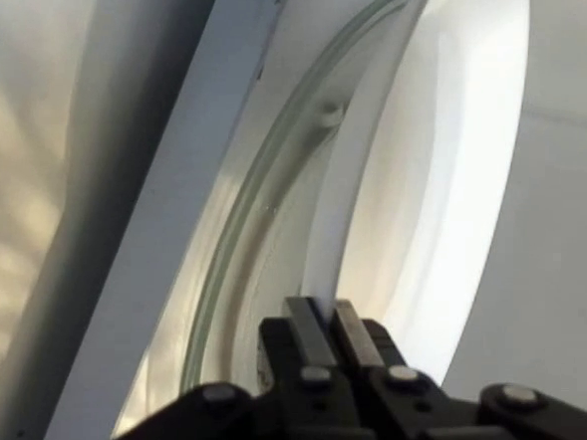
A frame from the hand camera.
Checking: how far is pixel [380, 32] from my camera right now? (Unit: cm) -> It's roughly 26.8 cm from the lens.
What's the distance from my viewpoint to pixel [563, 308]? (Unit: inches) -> I'd say 17.2 in.
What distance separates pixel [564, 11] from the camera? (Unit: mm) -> Its depth is about 355 mm.
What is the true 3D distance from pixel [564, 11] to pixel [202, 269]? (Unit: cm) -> About 23.0 cm apart.
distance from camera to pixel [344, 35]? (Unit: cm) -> It's 24.9 cm away.
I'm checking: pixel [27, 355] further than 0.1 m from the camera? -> yes
